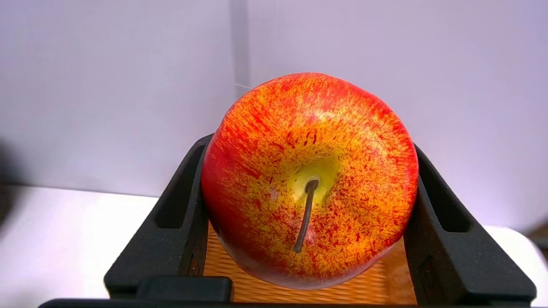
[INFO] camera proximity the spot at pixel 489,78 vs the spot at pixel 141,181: the spot at pixel 489,78
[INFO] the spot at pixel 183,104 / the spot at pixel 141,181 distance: 0.166 meters
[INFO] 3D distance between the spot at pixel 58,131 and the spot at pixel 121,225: 0.143 meters
